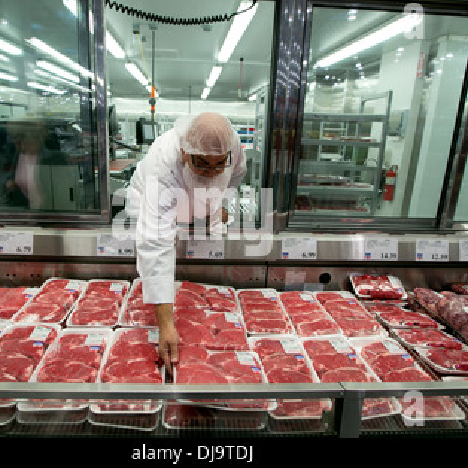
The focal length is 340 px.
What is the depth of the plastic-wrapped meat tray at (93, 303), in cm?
183.1
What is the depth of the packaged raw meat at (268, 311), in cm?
181.7
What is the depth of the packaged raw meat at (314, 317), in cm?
181.9
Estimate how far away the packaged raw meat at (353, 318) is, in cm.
180.6
